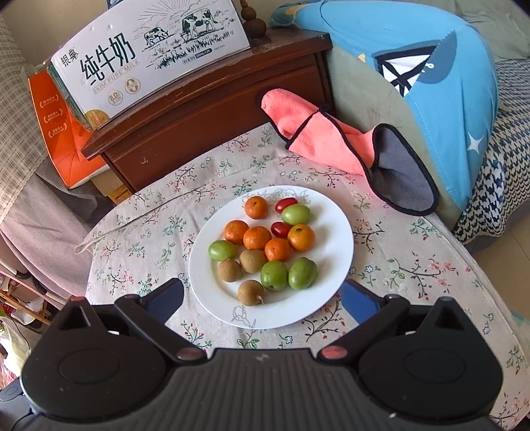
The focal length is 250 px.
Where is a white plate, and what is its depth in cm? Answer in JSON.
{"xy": [284, 307], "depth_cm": 24.9}
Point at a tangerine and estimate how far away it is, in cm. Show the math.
Position in the image: (256, 237)
Endpoints: (243, 238), (271, 238)
Span in pixels = 271 - 243 = 28 px
Real span ≈ 3.4 cm
Depth = focal length * real span / span in pixels = 250 * 3.4 / 28 = 30.4 cm
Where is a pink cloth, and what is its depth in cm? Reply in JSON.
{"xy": [321, 143], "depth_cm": 39.7}
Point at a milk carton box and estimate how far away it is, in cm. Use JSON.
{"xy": [142, 45], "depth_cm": 32.2}
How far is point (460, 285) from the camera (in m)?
0.20
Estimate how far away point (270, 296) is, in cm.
26.4
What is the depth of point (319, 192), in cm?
35.6
